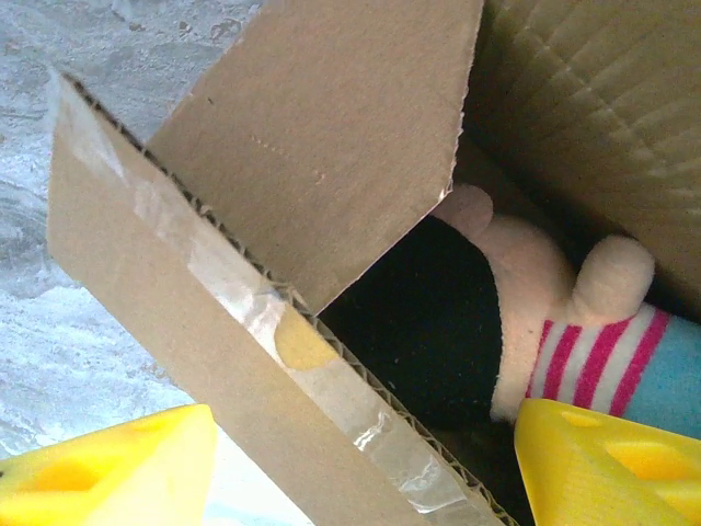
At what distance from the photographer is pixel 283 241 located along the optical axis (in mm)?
107

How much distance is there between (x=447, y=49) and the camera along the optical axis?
0.096 meters

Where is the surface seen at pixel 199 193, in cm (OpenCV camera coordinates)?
(-4.0, -1.8, 10.9)

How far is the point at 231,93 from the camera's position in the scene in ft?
0.347

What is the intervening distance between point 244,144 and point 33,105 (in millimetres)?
291

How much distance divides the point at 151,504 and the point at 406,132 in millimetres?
88

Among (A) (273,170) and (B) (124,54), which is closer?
(A) (273,170)

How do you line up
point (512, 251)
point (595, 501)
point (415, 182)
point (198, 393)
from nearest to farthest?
point (595, 501) < point (415, 182) < point (198, 393) < point (512, 251)

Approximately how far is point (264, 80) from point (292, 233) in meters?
0.038

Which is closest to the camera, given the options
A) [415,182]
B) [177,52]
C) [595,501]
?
[595,501]

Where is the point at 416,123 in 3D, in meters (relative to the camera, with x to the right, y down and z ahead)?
(0.014, -0.032, 0.099)

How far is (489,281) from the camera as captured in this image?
171 mm

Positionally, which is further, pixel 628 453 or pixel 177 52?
pixel 177 52

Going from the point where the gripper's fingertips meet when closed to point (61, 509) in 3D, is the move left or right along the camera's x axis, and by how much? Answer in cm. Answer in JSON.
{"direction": "left", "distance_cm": 4.0}

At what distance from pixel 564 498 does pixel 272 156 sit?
0.304 feet

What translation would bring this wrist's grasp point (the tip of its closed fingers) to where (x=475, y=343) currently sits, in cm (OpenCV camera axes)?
(4.6, -0.3, 7.7)

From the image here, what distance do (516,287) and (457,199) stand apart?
43 mm

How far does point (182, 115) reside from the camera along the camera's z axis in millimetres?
109

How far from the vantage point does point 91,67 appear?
290 mm

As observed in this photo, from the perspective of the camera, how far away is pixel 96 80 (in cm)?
29.1

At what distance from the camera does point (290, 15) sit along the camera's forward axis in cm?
10.1

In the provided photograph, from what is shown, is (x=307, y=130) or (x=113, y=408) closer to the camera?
(x=307, y=130)

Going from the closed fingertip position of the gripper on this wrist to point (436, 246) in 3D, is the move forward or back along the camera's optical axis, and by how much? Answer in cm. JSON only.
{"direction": "forward", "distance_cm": 8.3}

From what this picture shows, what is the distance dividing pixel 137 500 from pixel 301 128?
0.267ft

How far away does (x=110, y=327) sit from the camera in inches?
12.40

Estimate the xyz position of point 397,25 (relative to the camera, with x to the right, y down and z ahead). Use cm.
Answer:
(0.9, -5.4, 9.7)

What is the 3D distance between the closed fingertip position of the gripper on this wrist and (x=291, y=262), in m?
0.042
